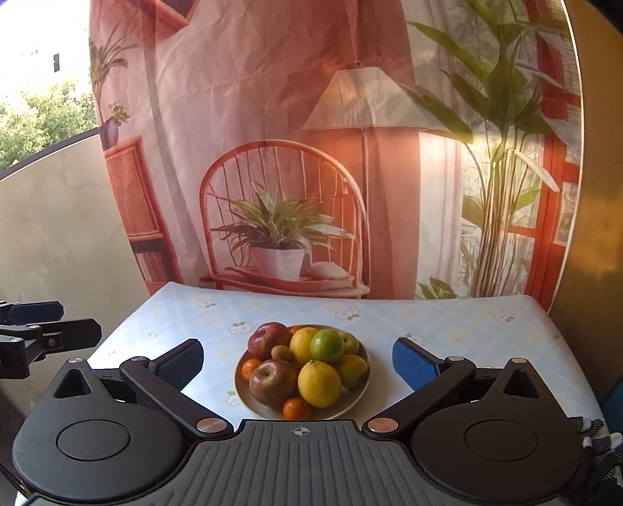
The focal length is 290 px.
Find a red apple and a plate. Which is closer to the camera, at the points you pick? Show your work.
Red apple: at (271, 334), depth ≈ 42.1 cm
Plate: at (349, 397), depth ≈ 36.2 cm
Depths: 36.2 < 42.1
Closer to the camera: plate
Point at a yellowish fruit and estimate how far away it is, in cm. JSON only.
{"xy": [319, 380], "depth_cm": 32.9}
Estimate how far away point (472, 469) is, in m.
0.038
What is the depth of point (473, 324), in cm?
45.1
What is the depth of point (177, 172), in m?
0.655
